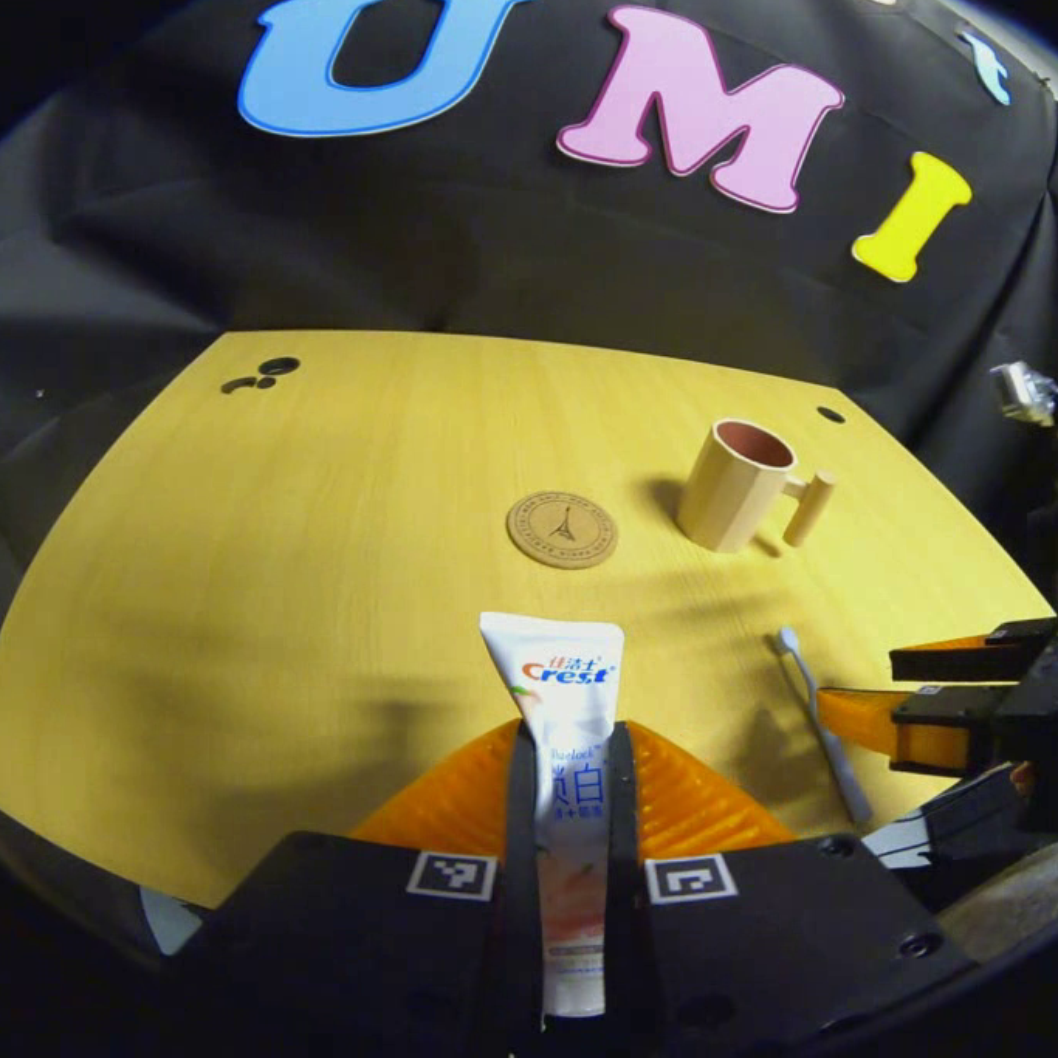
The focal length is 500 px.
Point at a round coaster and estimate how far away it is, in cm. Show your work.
Location: (556, 521)
Edge pixels: (507, 529), (615, 529)
Apparent span = 615 - 507 = 108 px
Actual span: about 9.1 cm
Depth = focal length * actual span / apparent span = 500 * 9.1 / 108 = 42.1 cm
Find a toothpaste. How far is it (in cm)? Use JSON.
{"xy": [556, 657], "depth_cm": 13.3}
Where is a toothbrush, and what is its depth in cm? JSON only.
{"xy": [790, 645], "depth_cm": 34.3}
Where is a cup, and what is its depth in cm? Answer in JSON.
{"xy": [736, 482], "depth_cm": 38.5}
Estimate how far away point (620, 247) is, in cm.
56.2
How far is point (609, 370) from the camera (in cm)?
67.7
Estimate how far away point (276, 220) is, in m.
0.411
